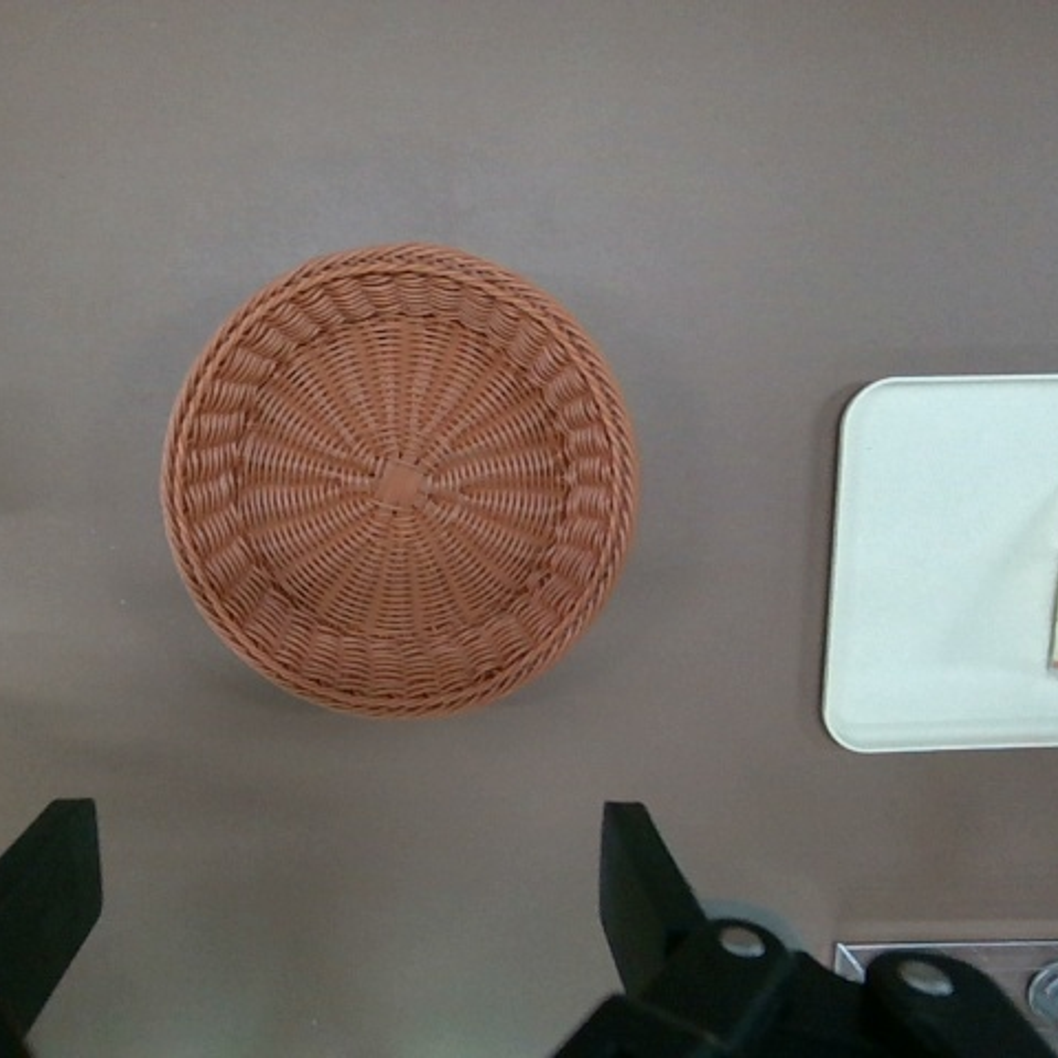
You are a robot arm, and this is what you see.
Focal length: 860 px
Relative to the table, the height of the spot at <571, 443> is 26 mm.
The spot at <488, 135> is 0 mm above the table.
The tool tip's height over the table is 426 mm.
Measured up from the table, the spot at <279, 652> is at 43 mm.
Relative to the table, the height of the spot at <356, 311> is 21 mm.
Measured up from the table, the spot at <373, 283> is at 42 mm.
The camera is 578 mm above the table.
